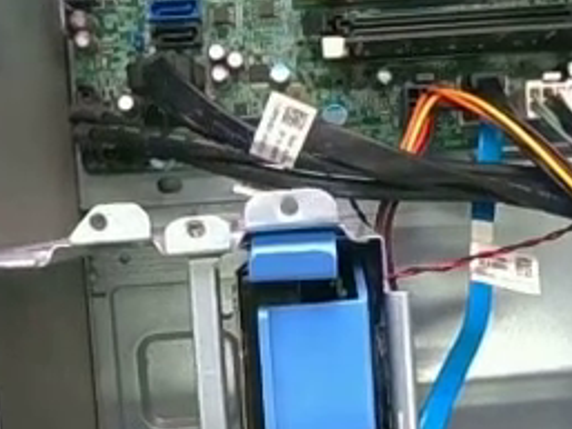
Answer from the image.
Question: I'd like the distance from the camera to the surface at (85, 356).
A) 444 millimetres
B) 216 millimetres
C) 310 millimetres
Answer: C) 310 millimetres

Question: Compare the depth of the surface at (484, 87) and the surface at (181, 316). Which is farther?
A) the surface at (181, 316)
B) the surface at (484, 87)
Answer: A) the surface at (181, 316)

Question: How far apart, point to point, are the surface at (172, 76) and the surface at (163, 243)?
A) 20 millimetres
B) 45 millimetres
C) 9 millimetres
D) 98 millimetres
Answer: D) 98 millimetres

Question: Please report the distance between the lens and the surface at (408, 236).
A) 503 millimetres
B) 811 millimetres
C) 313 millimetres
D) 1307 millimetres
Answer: C) 313 millimetres

